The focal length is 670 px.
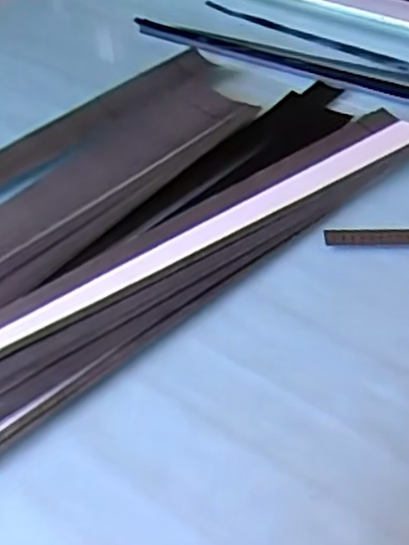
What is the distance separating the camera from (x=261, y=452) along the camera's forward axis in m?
0.532

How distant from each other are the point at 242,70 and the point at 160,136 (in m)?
0.245

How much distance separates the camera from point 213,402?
56.8 centimetres

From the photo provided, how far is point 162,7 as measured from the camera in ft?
4.980

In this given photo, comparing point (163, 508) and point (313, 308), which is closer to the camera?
point (163, 508)

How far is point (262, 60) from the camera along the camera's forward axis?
3.470ft

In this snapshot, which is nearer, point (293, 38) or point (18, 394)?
point (18, 394)

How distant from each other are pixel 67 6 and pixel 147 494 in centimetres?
143.9

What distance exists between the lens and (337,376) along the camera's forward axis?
58.3 centimetres

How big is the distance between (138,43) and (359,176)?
22.31 inches

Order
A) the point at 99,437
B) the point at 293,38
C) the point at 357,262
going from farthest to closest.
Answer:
the point at 293,38 > the point at 357,262 > the point at 99,437

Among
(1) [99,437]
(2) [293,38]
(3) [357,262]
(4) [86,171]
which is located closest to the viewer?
(1) [99,437]

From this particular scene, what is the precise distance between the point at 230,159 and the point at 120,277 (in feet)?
0.763

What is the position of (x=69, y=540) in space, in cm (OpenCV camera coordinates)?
(-9.9, 19.7, 49.2)

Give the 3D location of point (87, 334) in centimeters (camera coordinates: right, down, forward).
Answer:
(-10.6, 5.7, 61.5)

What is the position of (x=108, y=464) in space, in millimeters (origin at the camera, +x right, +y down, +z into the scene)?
(-76, 153, 530)

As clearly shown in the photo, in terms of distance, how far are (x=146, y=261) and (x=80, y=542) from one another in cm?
28.2

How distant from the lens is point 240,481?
1.692 feet

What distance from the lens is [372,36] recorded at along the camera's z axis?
3.682ft

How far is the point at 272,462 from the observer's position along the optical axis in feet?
1.726

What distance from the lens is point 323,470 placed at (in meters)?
0.518

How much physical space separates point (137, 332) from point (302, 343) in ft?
0.503

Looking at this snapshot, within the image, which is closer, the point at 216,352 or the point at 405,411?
the point at 405,411
